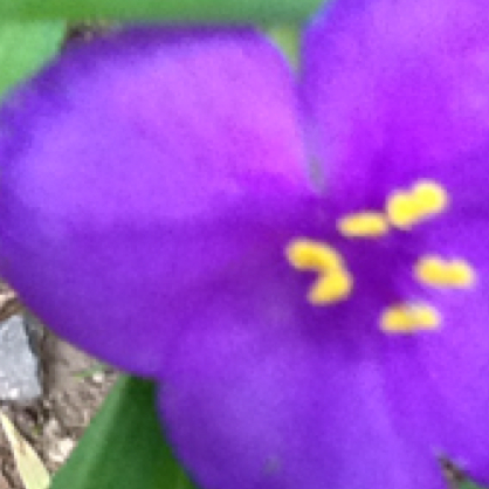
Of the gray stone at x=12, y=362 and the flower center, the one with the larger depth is the gray stone.
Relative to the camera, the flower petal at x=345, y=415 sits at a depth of 108 millimetres.
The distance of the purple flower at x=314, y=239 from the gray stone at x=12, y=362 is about 138 millimetres.
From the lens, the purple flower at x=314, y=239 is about 108 millimetres away.
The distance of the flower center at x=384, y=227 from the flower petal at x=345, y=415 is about 12 millimetres.
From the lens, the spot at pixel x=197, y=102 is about 103 millimetres away.
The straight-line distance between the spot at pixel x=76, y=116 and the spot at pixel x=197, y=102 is 7 millimetres.
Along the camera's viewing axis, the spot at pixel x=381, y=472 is 108 millimetres out.
